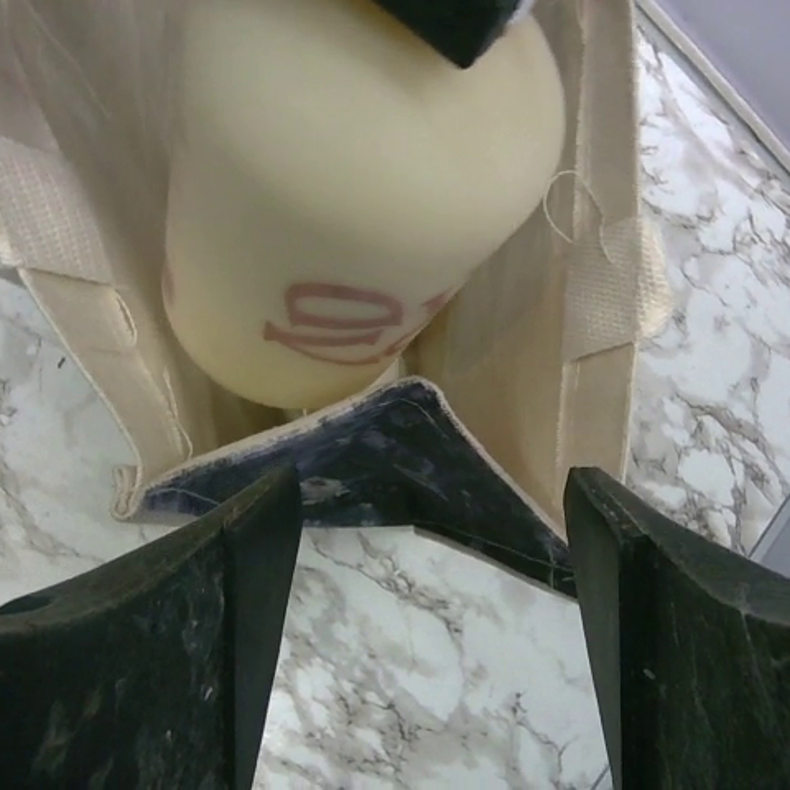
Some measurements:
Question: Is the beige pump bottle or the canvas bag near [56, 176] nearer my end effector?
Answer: the beige pump bottle

